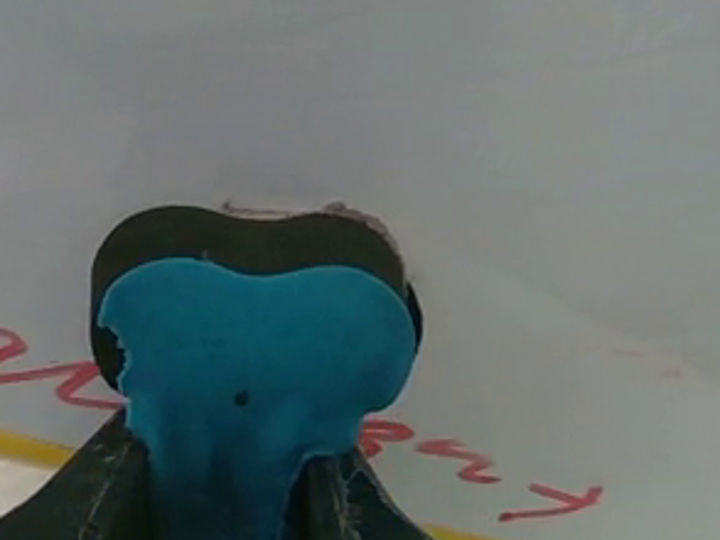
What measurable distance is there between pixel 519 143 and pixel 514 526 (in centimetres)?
8.9

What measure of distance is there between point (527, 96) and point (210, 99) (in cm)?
3.4

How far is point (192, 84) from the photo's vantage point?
115 millimetres

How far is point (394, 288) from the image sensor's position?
0.123 m

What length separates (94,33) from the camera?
0.110 m

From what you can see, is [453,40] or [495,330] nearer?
[453,40]

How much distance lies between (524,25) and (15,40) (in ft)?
0.174

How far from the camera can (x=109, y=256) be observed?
0.121m

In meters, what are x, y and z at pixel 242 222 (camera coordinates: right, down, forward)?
(-0.014, -0.006, 0.123)

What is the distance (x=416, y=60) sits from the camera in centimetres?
11.4

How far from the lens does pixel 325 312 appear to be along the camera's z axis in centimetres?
12.2

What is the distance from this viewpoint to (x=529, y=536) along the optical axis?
19.1 cm

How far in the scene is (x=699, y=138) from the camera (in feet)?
0.398

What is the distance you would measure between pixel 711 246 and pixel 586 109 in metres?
0.028

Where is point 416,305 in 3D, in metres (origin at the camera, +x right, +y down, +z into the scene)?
(0.007, 0.005, 0.134)

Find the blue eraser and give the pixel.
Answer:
(254, 366)

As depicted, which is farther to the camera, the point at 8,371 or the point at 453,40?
the point at 8,371

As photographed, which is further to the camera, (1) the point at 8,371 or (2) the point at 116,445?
(1) the point at 8,371
